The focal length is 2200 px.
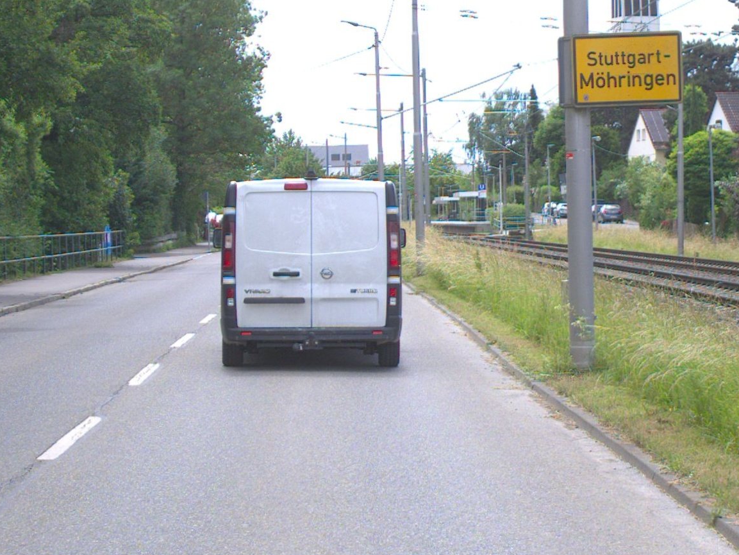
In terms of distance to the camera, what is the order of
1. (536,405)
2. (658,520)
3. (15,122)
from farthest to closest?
(15,122) → (536,405) → (658,520)

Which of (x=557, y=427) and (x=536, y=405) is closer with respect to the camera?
(x=557, y=427)

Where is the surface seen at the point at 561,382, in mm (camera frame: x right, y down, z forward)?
(1729, 939, 19768)

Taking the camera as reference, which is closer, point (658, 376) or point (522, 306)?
point (658, 376)

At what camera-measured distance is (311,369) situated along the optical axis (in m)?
22.1

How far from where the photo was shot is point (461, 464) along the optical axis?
1375 centimetres

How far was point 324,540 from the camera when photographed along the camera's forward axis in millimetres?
10575

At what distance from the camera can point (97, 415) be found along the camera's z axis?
1727 centimetres

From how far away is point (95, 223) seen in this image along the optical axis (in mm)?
74165

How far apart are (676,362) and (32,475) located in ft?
17.7

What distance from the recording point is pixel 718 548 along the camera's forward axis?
403 inches

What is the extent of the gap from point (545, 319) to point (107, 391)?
979 cm

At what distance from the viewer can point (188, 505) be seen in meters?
11.9

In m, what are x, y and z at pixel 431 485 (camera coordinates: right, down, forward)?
(0.36, 1.20, 12.78)

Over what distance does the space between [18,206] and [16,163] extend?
4.12ft

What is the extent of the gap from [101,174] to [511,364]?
5388cm

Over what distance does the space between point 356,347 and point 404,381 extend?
683 mm

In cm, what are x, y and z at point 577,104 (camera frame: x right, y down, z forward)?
(190, -157, 2001)

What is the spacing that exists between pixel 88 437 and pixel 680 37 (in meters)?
7.19

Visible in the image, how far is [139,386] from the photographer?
2003cm

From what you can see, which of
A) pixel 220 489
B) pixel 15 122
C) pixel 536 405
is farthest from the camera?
pixel 15 122

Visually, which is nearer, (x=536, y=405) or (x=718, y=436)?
(x=718, y=436)

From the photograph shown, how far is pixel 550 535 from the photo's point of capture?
35.1ft
